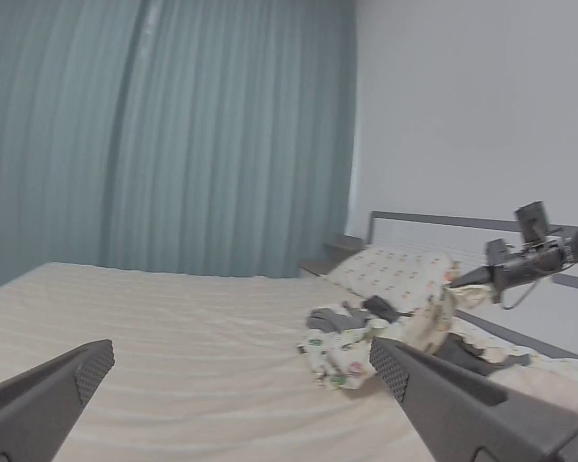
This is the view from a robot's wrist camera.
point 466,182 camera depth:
48.5 inches.
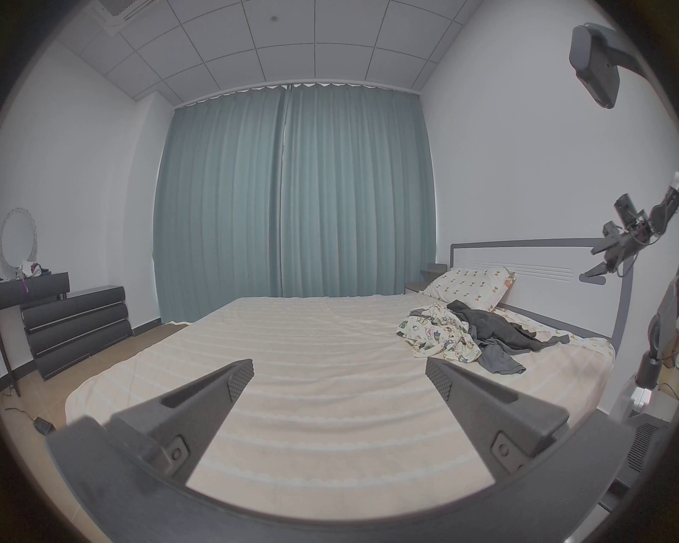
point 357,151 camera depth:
67.8 inches.
